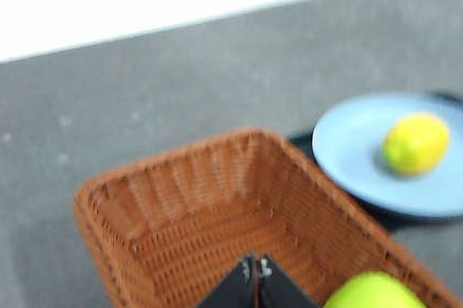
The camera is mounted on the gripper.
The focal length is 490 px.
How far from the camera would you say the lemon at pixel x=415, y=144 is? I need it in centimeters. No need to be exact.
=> Estimated at 47 cm.
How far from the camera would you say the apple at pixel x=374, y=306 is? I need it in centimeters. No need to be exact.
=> Estimated at 30 cm.
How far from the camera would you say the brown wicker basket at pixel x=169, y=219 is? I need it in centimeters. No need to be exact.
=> Estimated at 45 cm.
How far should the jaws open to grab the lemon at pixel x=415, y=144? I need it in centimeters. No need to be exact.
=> Just about 7 cm.
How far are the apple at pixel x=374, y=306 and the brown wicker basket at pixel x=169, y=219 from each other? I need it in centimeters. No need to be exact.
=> I'd say 22 cm.
